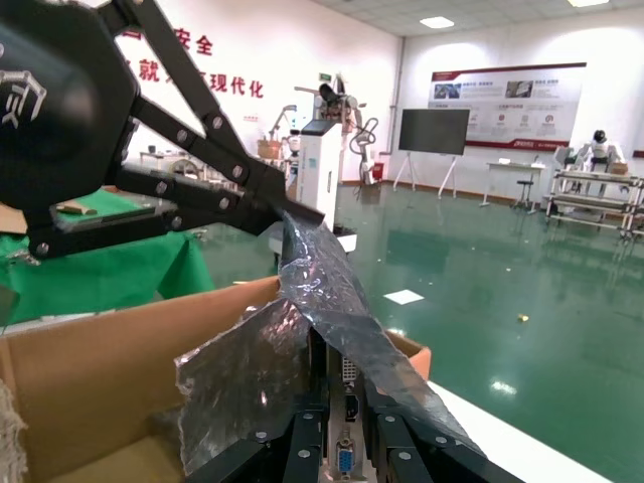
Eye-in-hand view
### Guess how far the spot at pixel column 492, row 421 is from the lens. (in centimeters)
52.5 centimeters.

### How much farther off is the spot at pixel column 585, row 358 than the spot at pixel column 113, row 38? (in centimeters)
200.6 centimeters.

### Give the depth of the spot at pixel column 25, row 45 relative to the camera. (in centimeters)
13.2 centimeters.

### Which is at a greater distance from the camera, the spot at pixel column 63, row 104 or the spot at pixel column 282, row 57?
The spot at pixel column 282, row 57.

